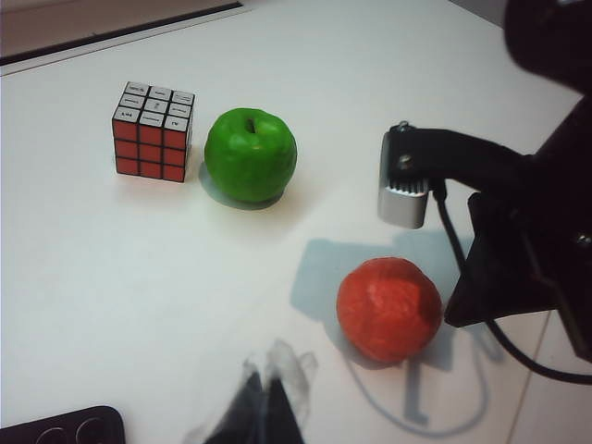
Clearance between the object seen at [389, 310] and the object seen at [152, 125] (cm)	17
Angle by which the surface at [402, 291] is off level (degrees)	8
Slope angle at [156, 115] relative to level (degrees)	0
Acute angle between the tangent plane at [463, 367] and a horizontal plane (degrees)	0
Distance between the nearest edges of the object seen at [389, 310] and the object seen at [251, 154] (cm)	11
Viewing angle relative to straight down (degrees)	44
